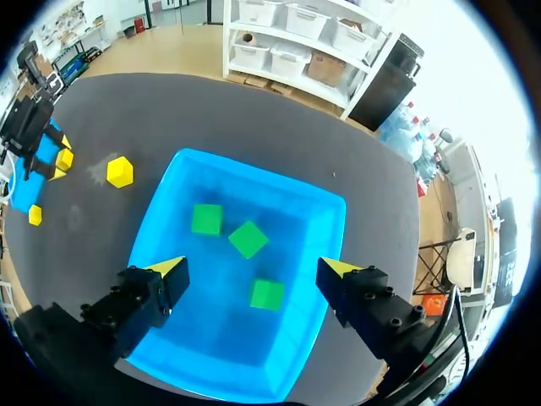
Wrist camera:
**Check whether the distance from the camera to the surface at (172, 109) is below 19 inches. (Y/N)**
Y

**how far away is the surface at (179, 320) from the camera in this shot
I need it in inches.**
6.2 inches

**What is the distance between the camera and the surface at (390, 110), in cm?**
102.5 centimetres

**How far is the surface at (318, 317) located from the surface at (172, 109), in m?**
0.351 metres

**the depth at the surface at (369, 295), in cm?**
5.8 centimetres

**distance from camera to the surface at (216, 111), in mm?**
263 millimetres

